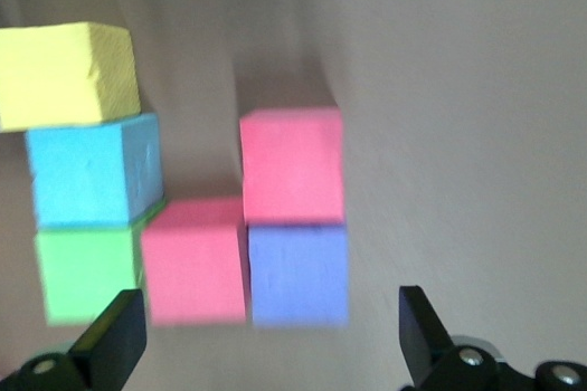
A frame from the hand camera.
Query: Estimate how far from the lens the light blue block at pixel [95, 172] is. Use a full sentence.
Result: The distance from the camera to the light blue block at pixel [95, 172] comes out to 0.256 m.
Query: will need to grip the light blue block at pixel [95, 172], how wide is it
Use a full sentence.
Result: To fit around the light blue block at pixel [95, 172], the fingers should spread 0.078 m.
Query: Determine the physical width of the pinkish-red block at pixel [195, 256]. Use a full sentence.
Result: The estimated width of the pinkish-red block at pixel [195, 256] is 0.063 m.
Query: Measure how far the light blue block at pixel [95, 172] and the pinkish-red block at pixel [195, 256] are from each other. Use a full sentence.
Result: The segment joining the light blue block at pixel [95, 172] and the pinkish-red block at pixel [195, 256] has a length of 0.077 m.
